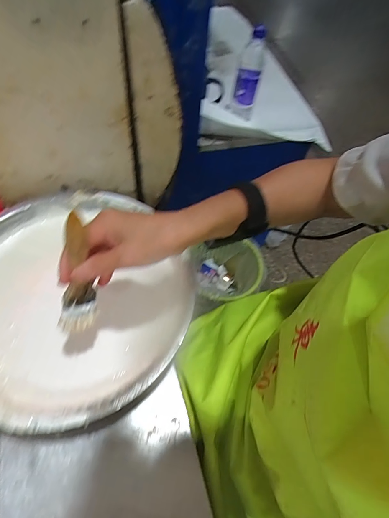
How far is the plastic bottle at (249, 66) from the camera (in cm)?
77.5
